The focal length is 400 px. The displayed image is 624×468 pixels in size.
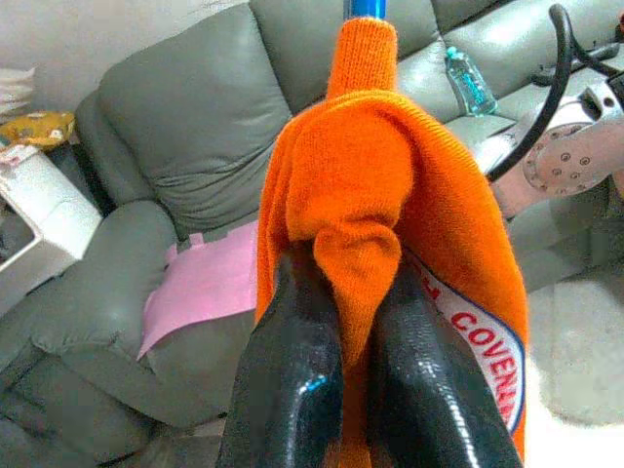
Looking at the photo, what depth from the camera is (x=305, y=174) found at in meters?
0.074

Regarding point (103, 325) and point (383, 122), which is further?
point (103, 325)

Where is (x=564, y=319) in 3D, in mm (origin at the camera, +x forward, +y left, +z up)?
(1004, -633, -226)

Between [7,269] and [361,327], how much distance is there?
1.135 metres

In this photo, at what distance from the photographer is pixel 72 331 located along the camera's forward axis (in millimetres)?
839

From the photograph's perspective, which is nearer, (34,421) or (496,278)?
(496,278)

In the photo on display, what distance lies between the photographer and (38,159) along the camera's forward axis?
1.131 metres

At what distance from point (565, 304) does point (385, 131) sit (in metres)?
1.172

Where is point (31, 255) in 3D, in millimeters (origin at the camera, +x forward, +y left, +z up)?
(940, 680, -60)

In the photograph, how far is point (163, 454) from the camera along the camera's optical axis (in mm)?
1113

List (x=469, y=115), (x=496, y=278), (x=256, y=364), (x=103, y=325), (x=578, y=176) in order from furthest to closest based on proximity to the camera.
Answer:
1. (x=469, y=115)
2. (x=103, y=325)
3. (x=578, y=176)
4. (x=496, y=278)
5. (x=256, y=364)

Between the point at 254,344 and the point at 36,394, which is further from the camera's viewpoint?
the point at 36,394

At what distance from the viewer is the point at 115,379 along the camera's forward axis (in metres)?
0.918

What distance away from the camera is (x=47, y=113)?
1189 mm

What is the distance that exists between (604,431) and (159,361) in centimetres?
94.6

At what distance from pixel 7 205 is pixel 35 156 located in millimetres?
182

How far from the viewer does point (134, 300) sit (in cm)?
90.6

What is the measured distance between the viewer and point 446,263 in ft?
0.295

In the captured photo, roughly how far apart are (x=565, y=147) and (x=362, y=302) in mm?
244

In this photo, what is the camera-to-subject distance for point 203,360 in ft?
2.884

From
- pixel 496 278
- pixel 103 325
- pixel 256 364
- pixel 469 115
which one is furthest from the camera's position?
pixel 469 115

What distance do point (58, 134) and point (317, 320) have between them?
54.38 inches

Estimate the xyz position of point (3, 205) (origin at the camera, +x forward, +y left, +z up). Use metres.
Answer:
(1.011, 0.803, 0.066)
